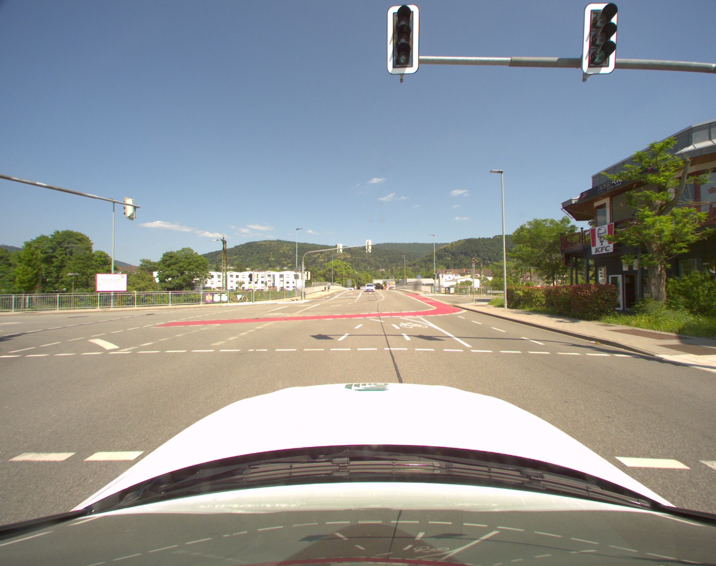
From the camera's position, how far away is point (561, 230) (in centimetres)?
2286

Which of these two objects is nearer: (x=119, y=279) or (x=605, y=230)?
(x=605, y=230)

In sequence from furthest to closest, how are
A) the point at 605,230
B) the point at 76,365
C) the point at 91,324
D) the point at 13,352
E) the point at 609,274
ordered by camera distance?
the point at 609,274
the point at 605,230
the point at 91,324
the point at 13,352
the point at 76,365

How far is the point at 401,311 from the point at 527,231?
52.7ft

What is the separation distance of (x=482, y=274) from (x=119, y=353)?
54878mm

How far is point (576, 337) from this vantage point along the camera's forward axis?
8.56 metres

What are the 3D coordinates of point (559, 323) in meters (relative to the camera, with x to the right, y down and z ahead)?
(7.79, 1.64, 10.64)

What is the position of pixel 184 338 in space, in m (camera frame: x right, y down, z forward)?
(-5.55, 1.75, 8.31)

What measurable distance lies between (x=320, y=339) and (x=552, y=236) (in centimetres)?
2732

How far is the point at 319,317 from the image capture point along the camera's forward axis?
42.7ft

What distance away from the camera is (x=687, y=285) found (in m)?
9.85

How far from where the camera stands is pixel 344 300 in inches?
1112

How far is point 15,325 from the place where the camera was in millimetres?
12811

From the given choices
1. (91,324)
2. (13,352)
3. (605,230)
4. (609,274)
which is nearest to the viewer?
(13,352)

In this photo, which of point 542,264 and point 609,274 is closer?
point 609,274

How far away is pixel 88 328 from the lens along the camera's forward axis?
1141 centimetres

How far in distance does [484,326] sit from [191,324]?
1222 centimetres

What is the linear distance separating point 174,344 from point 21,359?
9.96 feet

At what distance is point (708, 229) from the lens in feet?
36.9

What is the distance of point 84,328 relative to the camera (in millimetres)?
11336

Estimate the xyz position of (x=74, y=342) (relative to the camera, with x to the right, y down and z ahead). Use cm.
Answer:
(-894, 186, 832)

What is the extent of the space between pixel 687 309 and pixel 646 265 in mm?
2180

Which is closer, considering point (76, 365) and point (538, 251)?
point (76, 365)
